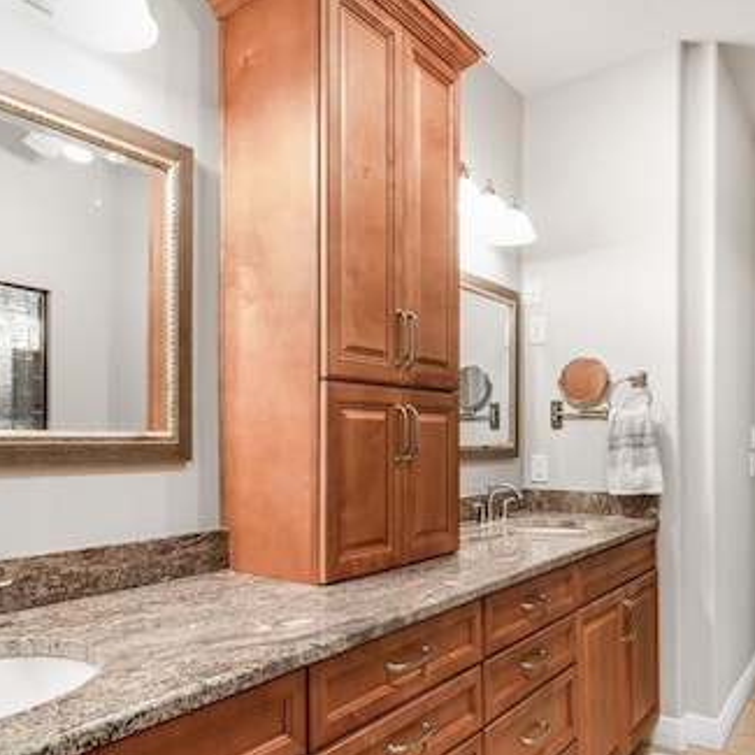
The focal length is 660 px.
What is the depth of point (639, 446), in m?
2.646
